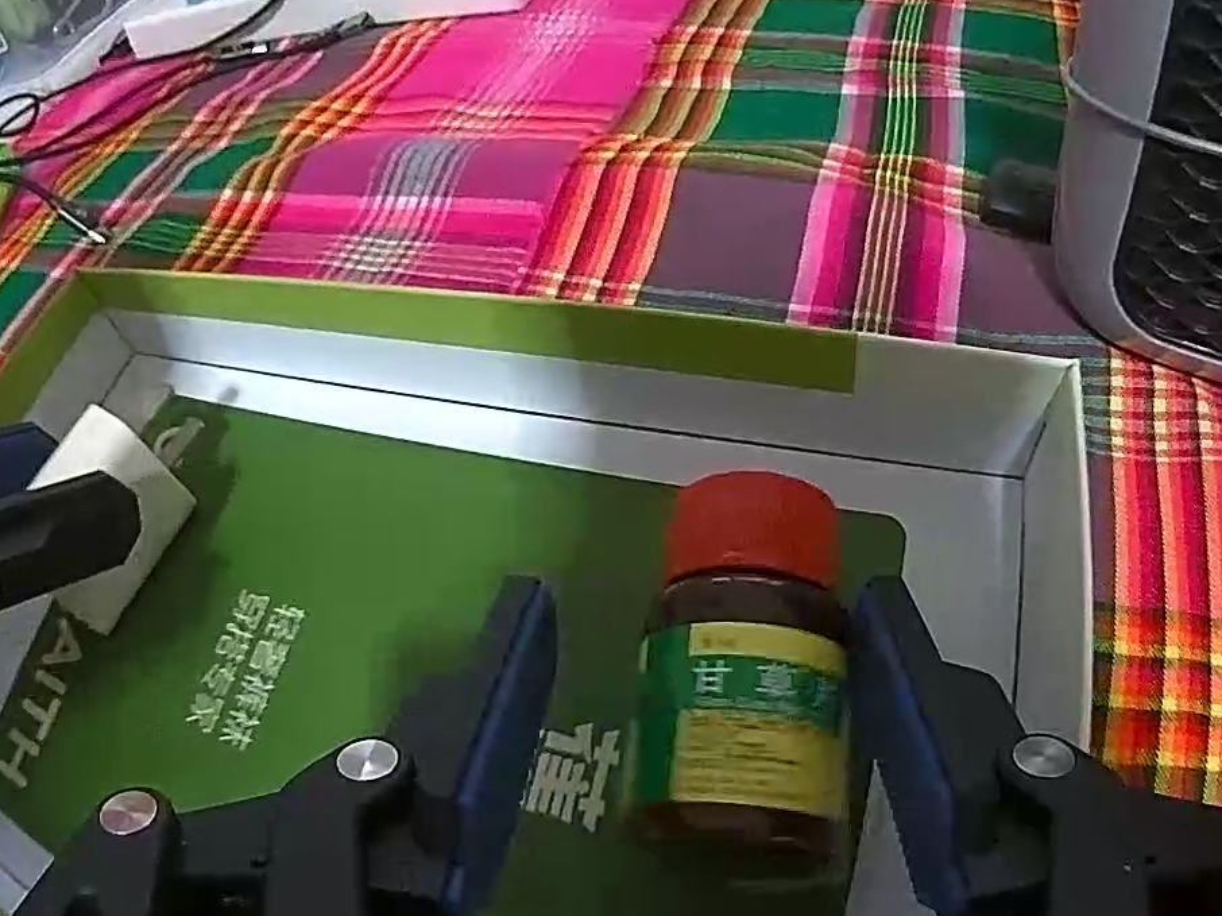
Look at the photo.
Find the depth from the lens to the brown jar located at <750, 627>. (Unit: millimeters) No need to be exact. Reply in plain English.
From the look of it, the brown jar located at <750, 627> is 109mm from the camera.
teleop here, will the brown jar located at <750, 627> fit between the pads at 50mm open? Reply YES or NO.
YES.
